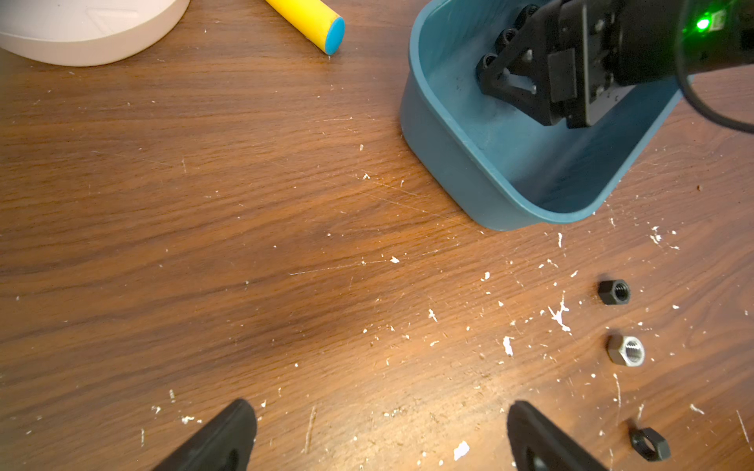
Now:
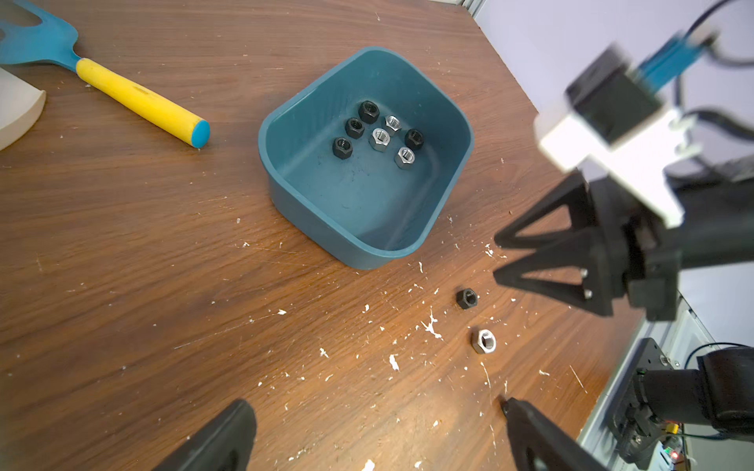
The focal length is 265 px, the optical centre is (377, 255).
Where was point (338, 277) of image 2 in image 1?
[459, 233]
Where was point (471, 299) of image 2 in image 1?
[623, 295]
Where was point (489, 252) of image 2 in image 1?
[655, 238]
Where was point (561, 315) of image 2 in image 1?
[742, 343]
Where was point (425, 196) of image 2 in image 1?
[587, 149]
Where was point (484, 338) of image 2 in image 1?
[629, 347]
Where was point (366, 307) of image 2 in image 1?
[486, 275]
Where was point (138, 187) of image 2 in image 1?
[268, 96]
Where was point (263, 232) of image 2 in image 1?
[385, 165]
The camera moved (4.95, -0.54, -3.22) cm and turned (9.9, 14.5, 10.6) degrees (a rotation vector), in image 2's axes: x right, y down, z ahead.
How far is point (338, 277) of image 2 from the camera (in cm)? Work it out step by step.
In image 1: (459, 233)
Lens distortion: small
With the camera's turn undone = (459, 233) rotated by (-9.9, -14.5, -10.6) degrees = (389, 271)
Parallax in x = 389 - 338 = 51 px
Pixels from centre = 389 - 377 = 12 px
Depth = (focal length * move right - pixels from centre * move ahead) / parallax = (265 * 4.95 - 12 * (-3.22)) / 51 = (1311.75 - (-38.64)) / 51 = 1350.39 / 51 = 26.5 cm
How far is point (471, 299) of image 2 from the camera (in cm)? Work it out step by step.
In image 1: (623, 295)
Lens distortion: small
With the camera's turn undone = (623, 295) rotated by (-9.9, -14.5, -10.6) degrees = (531, 298)
Parallax in x = 531 - 471 = 60 px
Pixels from centre = 531 - 377 = 154 px
Depth = (focal length * move right - pixels from centre * move ahead) / parallax = (265 * 4.95 - 154 * (-3.22)) / 60 = (1311.75 - (-495.88)) / 60 = 1807.63 / 60 = 30.1 cm
